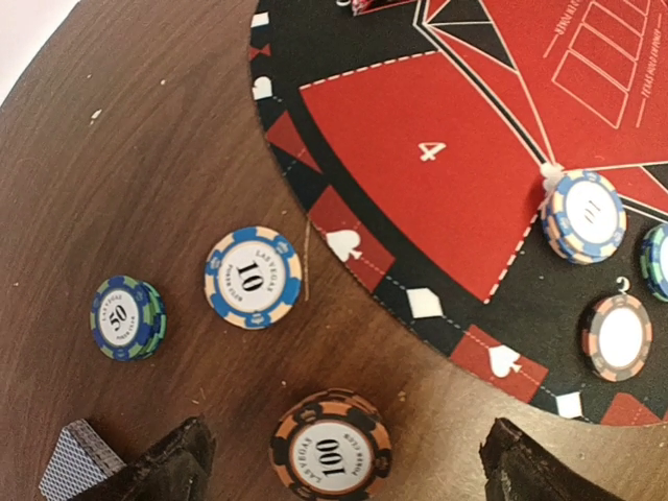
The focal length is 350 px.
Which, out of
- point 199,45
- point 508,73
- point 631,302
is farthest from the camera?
point 199,45

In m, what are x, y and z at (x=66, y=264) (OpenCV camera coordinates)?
(-0.164, 0.002, 0.164)

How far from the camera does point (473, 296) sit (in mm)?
139

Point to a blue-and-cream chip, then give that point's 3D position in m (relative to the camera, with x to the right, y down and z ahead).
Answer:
(253, 278), at (-0.035, 0.007, 0.134)

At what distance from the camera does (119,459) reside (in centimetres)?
13.9

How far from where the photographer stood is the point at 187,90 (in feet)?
0.571

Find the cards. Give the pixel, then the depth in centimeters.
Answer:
(75,461), 12.6 centimeters

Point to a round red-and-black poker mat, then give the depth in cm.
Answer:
(438, 198), 14.7 cm

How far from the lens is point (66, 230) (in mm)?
168

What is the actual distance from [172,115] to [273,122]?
66 millimetres

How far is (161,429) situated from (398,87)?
205 millimetres

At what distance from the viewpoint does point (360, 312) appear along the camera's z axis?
0.474 ft

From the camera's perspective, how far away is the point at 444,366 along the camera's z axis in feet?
0.451

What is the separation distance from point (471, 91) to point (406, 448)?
0.170 m

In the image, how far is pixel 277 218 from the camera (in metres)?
0.155

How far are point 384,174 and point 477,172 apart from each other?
4.2 cm

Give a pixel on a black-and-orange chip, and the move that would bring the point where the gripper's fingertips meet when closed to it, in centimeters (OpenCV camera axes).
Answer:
[332, 451], offset (-0.5, 0.9, 1.0)

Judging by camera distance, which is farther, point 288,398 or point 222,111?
point 222,111

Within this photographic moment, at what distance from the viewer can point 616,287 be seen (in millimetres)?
132

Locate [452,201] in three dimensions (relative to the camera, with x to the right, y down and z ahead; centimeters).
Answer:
(4.7, -2.6, 14.6)

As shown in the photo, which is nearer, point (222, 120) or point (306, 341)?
point (306, 341)
